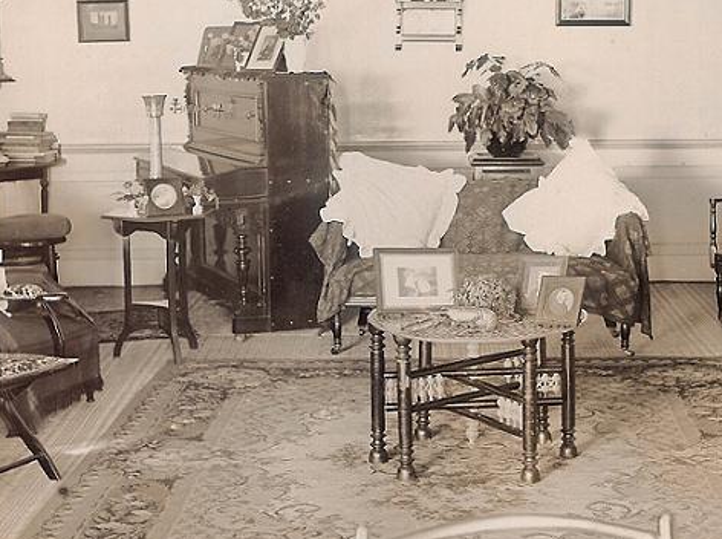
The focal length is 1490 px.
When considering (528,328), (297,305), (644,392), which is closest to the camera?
(528,328)

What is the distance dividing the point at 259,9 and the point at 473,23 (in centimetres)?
137

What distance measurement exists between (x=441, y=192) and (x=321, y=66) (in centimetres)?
159

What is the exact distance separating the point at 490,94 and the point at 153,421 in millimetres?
3037

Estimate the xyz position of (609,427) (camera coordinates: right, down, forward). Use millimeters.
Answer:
(1068, 682, 6348)

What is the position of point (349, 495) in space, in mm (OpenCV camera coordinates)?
(-39, 843, 5629)

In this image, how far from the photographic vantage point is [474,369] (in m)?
6.01

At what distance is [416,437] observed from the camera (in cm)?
633

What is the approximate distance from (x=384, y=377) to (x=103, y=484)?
117cm

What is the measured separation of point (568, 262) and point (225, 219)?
206cm

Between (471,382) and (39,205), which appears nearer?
(471,382)

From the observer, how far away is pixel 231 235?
27.3 feet

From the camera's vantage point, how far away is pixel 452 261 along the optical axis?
19.4 ft

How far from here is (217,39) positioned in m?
8.52

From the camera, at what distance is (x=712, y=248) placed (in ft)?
27.9

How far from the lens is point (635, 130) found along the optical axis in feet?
30.1

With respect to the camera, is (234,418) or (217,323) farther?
(217,323)

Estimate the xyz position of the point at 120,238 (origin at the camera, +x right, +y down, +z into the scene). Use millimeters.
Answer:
(-1378, -184, 8745)

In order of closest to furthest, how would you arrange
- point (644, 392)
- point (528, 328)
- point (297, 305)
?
point (528, 328), point (644, 392), point (297, 305)

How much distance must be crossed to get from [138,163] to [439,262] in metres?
2.76

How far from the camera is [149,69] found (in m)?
8.34

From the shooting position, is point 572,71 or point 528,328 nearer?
point 528,328

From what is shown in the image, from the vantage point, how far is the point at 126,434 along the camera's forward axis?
6554mm
